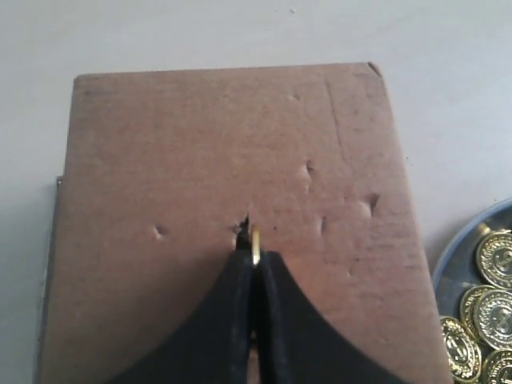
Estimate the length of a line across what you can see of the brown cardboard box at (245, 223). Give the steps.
True size ≈ 13.4 cm
Edges: (57, 223), (414, 223)
Apparent size = 414 - 57 = 357 px
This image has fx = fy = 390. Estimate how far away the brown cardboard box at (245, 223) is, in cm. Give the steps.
Distance = focal length · true size / apparent size = 390 · 13.4 / 357 = 14.6 cm
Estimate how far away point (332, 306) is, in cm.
13.9
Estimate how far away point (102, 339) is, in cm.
13.4
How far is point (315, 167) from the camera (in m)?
0.16
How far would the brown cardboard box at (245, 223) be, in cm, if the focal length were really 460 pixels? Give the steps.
Distance = focal length · true size / apparent size = 460 · 13.4 / 357 = 17.3 cm
